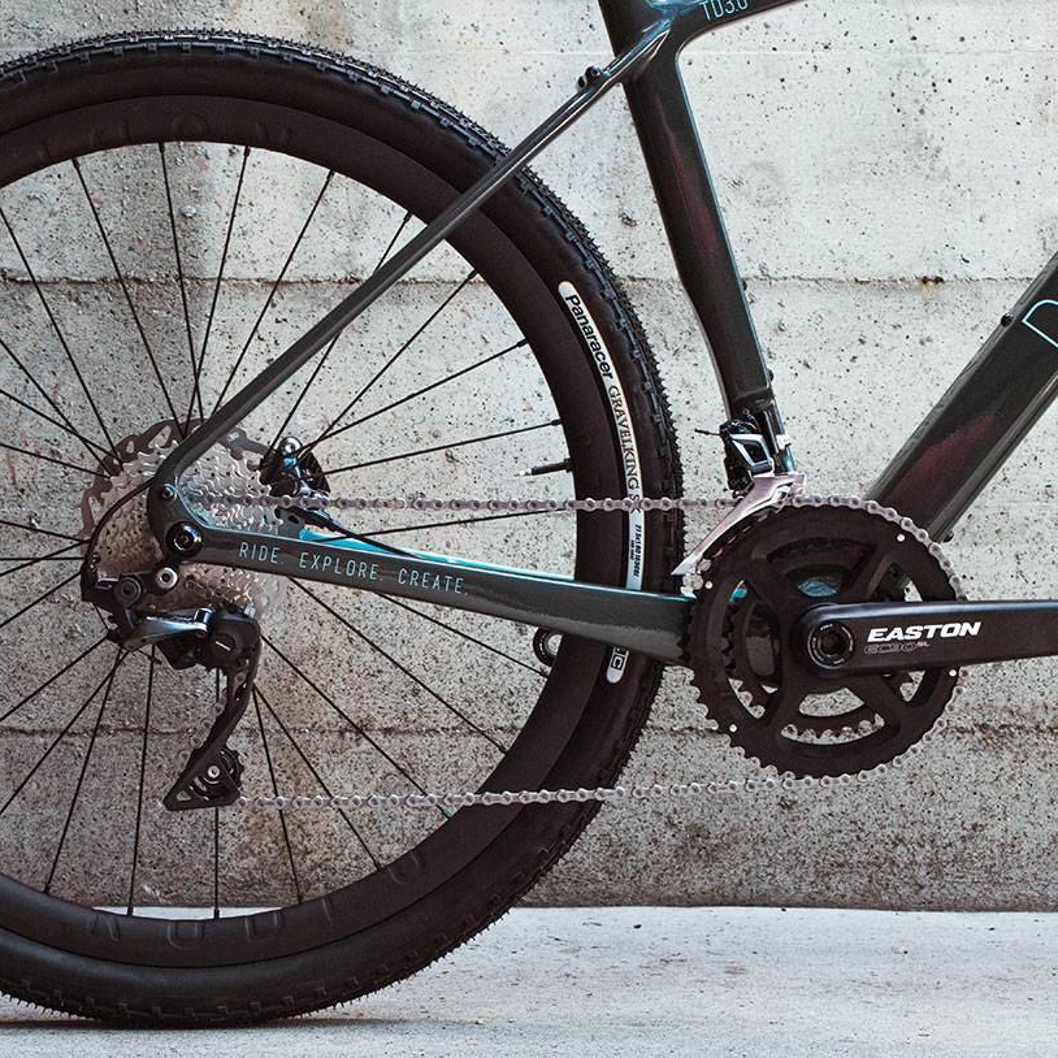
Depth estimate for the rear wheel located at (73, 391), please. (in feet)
~5.3 feet

